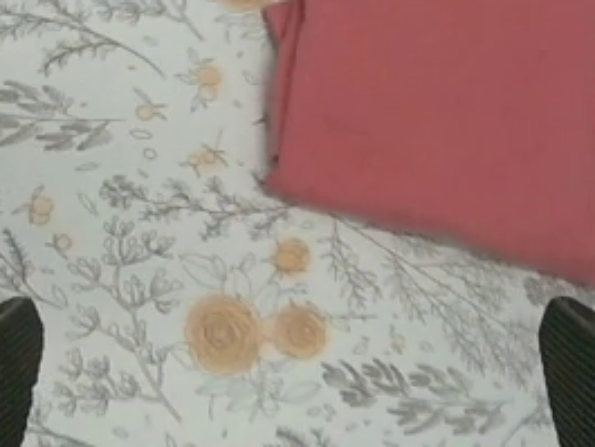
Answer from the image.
> What's the camera depth reading for pixel (468, 214), in m? Answer in JSON.
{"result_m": 0.486}
> Could you check which is nearer to the camera, pixel (501, 382) or pixel (55, 243)? Answer in JSON.
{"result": "pixel (55, 243)"}
> Depth of pixel (533, 360) from the viewer, in m? Answer in JSON.
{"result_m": 0.503}
